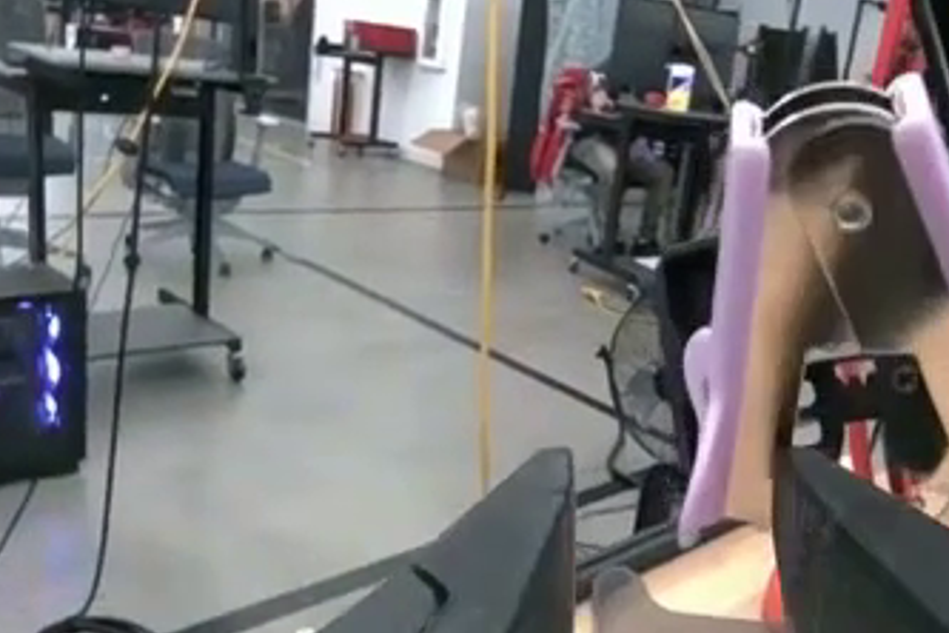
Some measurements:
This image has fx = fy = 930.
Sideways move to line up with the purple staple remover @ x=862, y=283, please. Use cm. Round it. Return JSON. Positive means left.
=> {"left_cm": -2}
